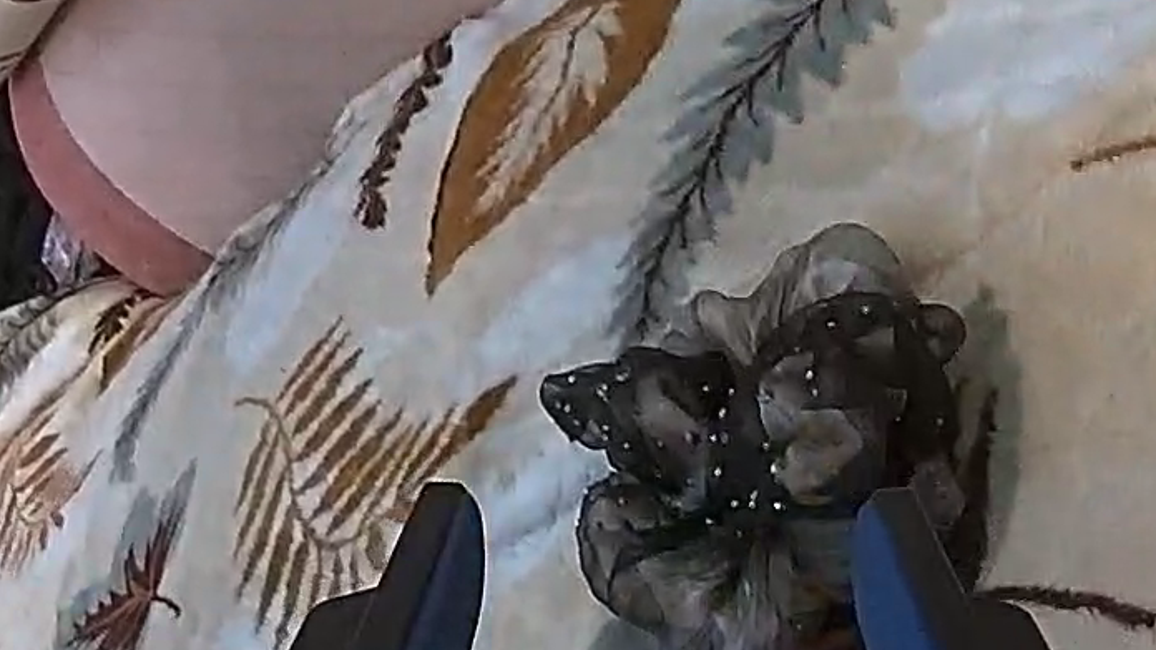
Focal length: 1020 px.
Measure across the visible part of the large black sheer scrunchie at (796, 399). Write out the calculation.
Real span: about 9.1 cm
Edge pixels: (581, 563), (951, 360)
Span in pixels = sqrt((951 - 581)^2 + (563 - 360)^2) = 422 px
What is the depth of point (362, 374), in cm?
39.0
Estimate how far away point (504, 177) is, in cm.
39.9
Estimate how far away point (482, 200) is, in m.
0.399
